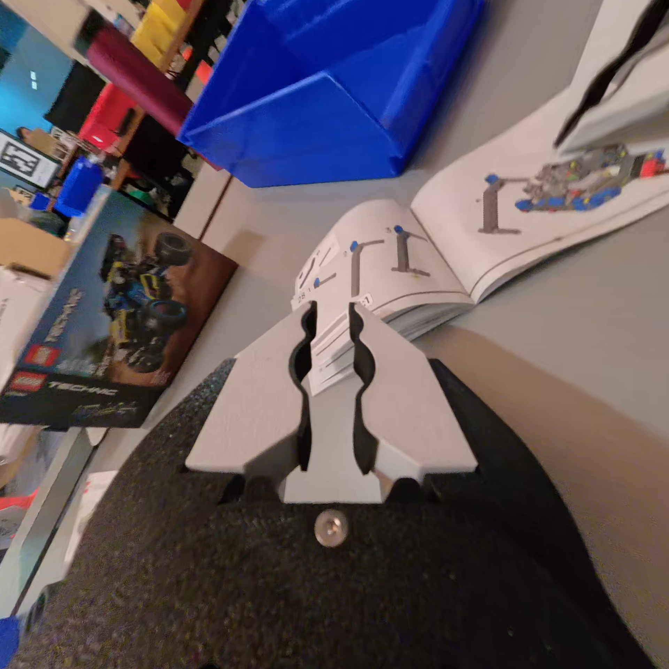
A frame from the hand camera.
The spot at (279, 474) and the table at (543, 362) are 146 mm apart.
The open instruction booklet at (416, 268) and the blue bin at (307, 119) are 151 mm apart.
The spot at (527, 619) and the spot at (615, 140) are 231 mm apart.
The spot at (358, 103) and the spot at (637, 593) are 280 mm apart.
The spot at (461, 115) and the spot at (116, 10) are 7719 mm apart.
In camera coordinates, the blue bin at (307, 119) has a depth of 219 mm.
